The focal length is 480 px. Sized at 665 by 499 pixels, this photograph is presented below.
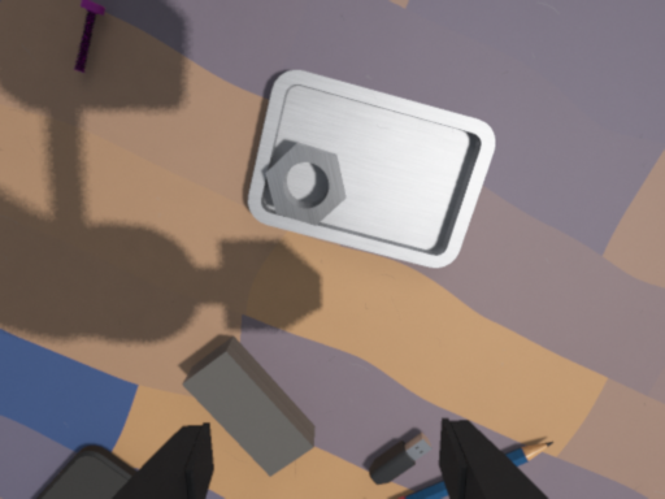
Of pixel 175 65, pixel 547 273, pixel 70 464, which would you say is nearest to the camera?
pixel 175 65

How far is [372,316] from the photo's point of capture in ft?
0.82

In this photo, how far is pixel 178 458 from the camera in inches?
4.82

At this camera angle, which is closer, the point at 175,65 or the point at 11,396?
the point at 175,65

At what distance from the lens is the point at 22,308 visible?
0.25 m

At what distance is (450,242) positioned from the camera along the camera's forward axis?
0.743ft

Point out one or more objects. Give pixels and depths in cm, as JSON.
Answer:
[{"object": "nut", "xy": [299, 207], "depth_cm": 21.5}, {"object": "pencil", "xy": [516, 455], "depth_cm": 26.3}, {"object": "plug", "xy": [398, 459], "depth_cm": 25.8}, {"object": "bolt", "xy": [87, 33], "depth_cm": 21.0}, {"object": "tray", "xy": [382, 165], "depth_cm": 22.7}, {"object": "block", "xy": [251, 407], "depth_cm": 24.3}]

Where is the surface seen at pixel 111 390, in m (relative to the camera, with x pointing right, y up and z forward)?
(-0.120, -0.076, 0.262)

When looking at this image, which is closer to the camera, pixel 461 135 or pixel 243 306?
pixel 461 135

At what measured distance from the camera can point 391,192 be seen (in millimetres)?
230

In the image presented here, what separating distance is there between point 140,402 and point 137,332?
1.63 inches

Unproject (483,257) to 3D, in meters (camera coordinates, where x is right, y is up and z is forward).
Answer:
(0.076, -0.004, 0.241)

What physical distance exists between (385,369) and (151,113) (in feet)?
0.57

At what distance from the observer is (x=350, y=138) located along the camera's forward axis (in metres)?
0.22

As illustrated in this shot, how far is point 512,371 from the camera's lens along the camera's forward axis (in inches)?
10.13

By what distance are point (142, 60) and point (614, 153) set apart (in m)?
0.22

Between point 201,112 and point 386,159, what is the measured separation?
0.09 m

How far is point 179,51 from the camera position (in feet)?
0.71
